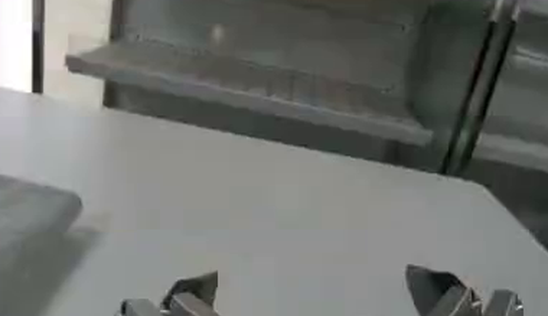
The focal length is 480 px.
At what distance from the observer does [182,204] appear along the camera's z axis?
43.2cm

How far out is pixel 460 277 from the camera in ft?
1.304

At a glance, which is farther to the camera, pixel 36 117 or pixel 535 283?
pixel 36 117

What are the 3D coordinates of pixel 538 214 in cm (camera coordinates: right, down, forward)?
(87.6, 18.5, 151.4)

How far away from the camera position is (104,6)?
4.591 ft

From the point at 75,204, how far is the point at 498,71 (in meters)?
0.967

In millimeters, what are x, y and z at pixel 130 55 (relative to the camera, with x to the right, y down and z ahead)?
(-374, -267, 1294)

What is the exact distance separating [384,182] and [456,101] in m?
0.611

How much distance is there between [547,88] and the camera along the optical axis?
144.9 cm

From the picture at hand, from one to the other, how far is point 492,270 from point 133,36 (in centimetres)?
135.7

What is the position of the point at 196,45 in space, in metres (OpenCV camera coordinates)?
(-0.237, -0.347, 1.522)

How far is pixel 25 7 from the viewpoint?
175.1 centimetres

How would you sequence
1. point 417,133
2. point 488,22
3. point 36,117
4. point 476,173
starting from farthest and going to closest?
point 476,173, point 417,133, point 488,22, point 36,117

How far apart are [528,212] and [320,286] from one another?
141.4 centimetres

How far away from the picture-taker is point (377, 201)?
52.4 centimetres

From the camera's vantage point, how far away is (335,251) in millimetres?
402

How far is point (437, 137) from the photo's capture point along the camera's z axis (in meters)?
1.174

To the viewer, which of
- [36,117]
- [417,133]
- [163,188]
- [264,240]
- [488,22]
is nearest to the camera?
[264,240]

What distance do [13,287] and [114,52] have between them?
1.096m

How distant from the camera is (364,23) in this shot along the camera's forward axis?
146.4 centimetres

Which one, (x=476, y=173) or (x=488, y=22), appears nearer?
(x=488, y=22)

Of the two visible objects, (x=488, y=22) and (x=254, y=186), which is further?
(x=488, y=22)

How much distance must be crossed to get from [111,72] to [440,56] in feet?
2.768
